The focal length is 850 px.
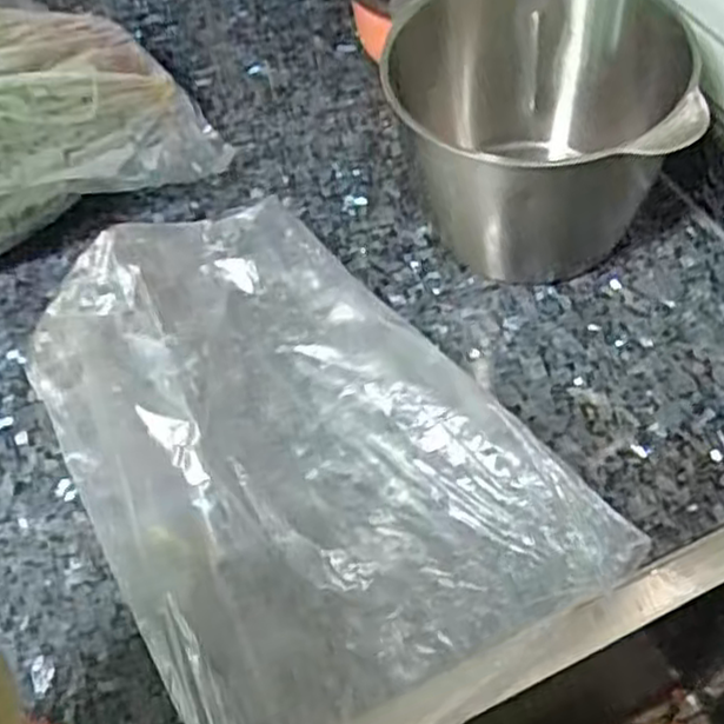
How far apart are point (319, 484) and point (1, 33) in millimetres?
425

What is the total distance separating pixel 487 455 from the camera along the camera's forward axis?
0.479 meters

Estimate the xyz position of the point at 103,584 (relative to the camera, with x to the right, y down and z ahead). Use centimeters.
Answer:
(-14.9, 12.9, 49.5)

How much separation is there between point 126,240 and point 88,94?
176 millimetres

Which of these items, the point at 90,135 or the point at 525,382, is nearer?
the point at 525,382

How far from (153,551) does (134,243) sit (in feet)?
0.630

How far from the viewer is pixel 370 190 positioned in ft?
2.146

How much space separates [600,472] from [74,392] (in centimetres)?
33.0

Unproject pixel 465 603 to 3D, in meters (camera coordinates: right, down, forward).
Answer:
(0.056, 0.129, 0.447)

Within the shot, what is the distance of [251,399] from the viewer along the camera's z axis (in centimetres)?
54.3

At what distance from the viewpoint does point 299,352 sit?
0.559 m

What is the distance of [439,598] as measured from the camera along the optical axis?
44.8cm

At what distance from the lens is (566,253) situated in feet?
1.847

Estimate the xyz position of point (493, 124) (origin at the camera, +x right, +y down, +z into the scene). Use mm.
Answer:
(100, -178, 645)

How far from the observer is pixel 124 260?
53.5 centimetres

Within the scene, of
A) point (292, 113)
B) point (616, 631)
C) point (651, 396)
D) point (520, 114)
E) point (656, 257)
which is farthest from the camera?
point (292, 113)

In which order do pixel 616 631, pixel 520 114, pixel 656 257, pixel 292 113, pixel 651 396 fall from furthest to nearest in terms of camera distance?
pixel 292 113, pixel 520 114, pixel 656 257, pixel 651 396, pixel 616 631

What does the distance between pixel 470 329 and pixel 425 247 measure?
0.258 feet

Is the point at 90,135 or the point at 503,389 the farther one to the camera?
the point at 90,135

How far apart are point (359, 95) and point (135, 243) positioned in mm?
263

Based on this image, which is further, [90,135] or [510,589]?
[90,135]

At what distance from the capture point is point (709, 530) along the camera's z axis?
470 millimetres

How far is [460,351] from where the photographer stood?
22.00 inches
